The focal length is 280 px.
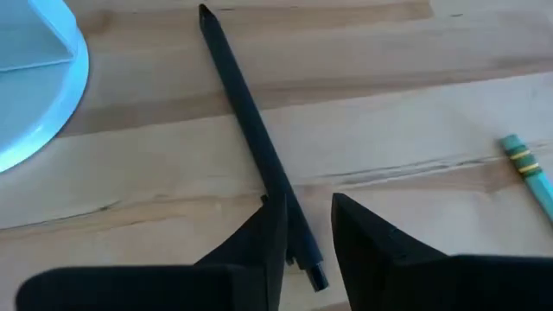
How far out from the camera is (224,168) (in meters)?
0.12

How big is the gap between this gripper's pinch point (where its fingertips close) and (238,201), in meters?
0.03

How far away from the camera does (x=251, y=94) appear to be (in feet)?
0.45

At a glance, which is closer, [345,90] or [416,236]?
[416,236]

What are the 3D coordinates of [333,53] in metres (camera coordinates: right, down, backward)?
(0.029, -0.056, -0.150)

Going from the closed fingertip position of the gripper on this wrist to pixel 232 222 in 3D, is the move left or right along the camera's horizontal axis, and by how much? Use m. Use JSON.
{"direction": "left", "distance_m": 0.031}

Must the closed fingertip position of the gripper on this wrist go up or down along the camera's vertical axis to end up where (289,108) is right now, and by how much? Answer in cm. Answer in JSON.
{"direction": "up", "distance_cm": 4.2}

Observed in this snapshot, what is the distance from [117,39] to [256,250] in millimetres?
138

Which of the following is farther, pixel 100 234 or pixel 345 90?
pixel 345 90

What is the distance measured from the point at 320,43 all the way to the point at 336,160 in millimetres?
67

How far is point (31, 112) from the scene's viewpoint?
4.62 inches

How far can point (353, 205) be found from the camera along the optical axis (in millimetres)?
92

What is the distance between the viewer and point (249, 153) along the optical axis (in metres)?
0.13

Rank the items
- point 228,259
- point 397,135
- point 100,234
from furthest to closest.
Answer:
point 397,135
point 100,234
point 228,259

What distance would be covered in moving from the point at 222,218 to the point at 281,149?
41mm

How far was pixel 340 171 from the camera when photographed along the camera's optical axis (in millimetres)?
129

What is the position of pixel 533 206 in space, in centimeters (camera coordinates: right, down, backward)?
(11.8, 2.3, -12.9)

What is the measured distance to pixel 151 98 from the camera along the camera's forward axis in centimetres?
13.2

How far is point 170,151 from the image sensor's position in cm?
12.5

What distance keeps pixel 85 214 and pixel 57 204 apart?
13 mm

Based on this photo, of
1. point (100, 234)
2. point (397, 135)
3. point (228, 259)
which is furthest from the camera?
point (397, 135)

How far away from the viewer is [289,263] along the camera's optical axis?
0.372ft

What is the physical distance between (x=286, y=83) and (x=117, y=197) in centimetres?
9.3

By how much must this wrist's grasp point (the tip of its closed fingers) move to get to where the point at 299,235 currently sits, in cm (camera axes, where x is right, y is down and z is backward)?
(-0.3, 1.3, -0.4)

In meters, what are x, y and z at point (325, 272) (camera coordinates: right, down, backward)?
(0.018, 0.048, -0.114)

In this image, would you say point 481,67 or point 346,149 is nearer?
point 346,149

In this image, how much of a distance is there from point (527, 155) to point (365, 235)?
11.9 cm
